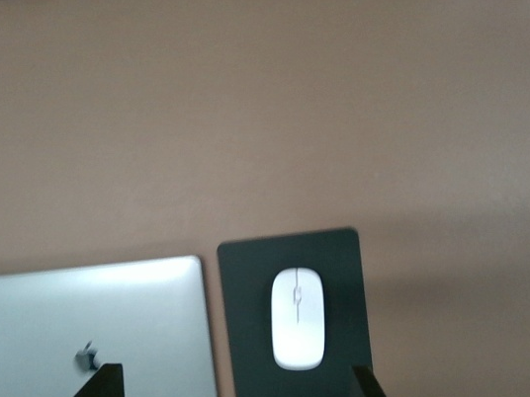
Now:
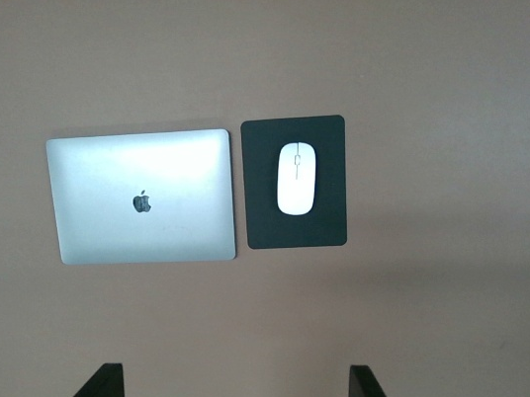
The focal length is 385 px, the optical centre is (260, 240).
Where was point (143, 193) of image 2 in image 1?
[89, 345]
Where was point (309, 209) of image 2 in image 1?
[318, 361]
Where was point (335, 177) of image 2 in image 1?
[352, 311]
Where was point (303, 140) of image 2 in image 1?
[303, 265]
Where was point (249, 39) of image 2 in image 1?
[221, 136]
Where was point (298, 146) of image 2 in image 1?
[297, 275]
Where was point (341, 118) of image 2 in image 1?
[353, 230]
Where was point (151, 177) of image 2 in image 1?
[98, 325]
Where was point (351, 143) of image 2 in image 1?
[370, 264]
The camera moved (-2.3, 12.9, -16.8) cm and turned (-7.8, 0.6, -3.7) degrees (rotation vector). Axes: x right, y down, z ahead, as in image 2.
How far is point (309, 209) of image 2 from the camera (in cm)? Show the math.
Same point in image 1: (318, 361)
Lens distortion: small
Without the rotation = (318, 361) rotated by (7.8, -0.6, 3.7) degrees = (306, 309)
Shift in y = 309 − 209 = 100 px
Pixels from centre = 309 − 240 = 69 px
Depth = (focal length × move down − pixels from centre × move ahead) / shift = (385 × 12.9 − 69 × (-16.8)) / 100 = (4966.5 − (-1159.2)) / 100 = 6125.7 / 100 = 61.3 cm
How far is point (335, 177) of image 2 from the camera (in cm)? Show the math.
Same point in image 1: (352, 311)
Lens distortion: small
Without the rotation = (352, 311) rotated by (7.8, -0.6, 3.7) degrees = (343, 263)
Shift in y = 263 − 177 = 86 px
Pixels from centre = 263 − 240 = 23 px
Depth = (focal length × move down − pixels from centre × move ahead) / shift = (385 × 12.9 − 23 × (-16.8)) / 86 = (4966.5 − (-386.4)) / 86 = 5352.9 / 86 = 62.2 cm
